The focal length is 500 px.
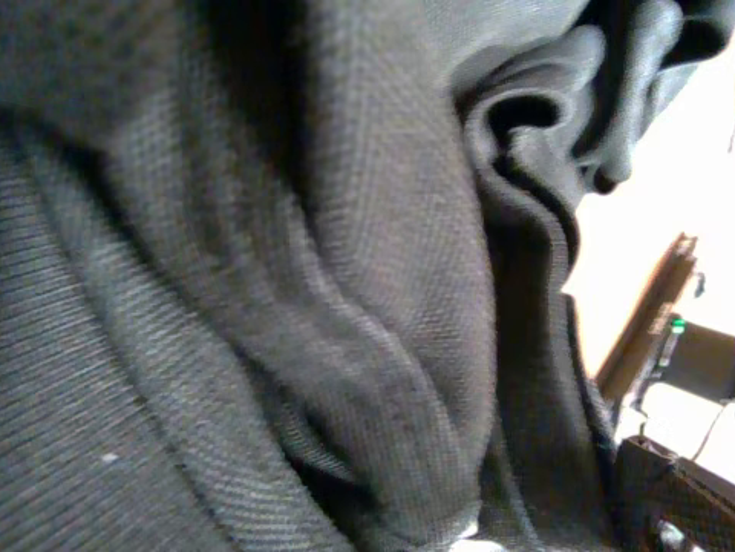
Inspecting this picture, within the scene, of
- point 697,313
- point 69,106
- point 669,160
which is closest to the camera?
point 69,106

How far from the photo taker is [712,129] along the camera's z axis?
1.507ft

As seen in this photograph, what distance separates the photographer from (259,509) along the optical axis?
7.1 centimetres

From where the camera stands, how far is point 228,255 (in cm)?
6.3

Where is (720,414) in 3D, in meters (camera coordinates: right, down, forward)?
(0.275, 0.108, 0.375)

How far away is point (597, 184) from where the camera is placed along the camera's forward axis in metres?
0.202

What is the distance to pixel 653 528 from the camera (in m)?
0.082

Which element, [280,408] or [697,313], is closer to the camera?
[280,408]

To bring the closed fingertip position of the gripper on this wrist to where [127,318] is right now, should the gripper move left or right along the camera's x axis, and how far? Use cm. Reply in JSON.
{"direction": "left", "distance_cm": 3.1}

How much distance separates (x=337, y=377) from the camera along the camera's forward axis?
7.2 cm

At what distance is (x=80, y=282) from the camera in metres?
0.061

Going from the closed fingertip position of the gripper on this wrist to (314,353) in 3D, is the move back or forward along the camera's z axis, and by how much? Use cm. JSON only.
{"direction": "back", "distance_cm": 2.6}

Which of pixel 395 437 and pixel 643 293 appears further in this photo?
pixel 643 293

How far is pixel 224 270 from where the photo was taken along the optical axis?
0.063 meters

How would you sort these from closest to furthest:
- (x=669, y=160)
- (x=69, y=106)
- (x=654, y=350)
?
(x=69, y=106) → (x=669, y=160) → (x=654, y=350)

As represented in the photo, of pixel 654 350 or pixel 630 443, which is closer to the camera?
pixel 630 443

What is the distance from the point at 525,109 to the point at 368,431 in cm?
8.9

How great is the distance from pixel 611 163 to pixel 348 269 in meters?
0.145

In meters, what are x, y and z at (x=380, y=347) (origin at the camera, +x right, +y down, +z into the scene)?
(0.002, 0.010, 0.071)

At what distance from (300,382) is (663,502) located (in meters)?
0.062

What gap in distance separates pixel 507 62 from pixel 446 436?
0.284ft

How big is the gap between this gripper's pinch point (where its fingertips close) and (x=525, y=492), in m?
0.043

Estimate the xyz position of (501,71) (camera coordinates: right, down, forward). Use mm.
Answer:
(31, -48, 115)

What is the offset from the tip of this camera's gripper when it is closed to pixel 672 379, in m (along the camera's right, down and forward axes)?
(0.250, 0.051, 0.304)

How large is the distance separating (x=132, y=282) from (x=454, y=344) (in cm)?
4.8

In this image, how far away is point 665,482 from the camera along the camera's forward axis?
79 mm

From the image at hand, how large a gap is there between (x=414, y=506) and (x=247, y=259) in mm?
51
